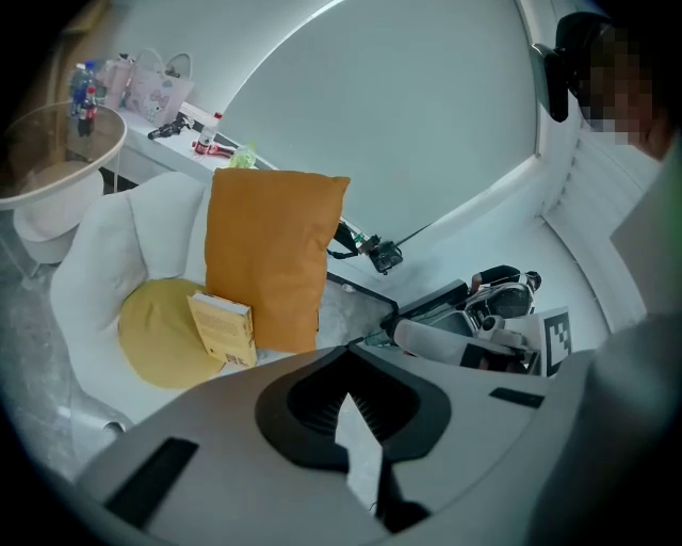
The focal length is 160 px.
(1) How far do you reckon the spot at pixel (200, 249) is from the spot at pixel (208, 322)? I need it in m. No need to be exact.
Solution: 0.28 m
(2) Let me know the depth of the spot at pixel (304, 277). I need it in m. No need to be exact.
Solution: 0.40 m
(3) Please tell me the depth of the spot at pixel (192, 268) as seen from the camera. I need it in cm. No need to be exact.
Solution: 45 cm
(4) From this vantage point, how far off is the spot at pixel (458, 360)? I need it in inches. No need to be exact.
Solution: 4 in
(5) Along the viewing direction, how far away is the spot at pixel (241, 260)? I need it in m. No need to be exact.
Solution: 0.35 m
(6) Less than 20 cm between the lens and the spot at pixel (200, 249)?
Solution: No
